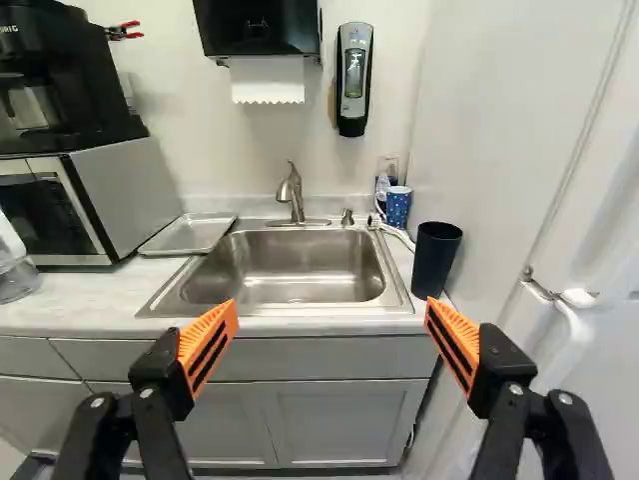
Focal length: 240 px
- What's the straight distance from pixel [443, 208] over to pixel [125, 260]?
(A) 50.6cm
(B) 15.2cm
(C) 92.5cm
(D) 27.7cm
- (C) 92.5cm
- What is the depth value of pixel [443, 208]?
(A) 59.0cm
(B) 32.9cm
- (A) 59.0cm
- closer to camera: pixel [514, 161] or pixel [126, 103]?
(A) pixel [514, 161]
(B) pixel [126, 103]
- (A) pixel [514, 161]
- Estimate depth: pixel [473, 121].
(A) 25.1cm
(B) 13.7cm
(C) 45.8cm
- (C) 45.8cm
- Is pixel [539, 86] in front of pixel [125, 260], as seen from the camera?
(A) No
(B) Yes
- (B) Yes
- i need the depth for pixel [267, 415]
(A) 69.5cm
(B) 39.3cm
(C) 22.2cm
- (A) 69.5cm
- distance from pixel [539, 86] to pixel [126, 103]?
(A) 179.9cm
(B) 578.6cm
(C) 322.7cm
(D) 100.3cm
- (D) 100.3cm
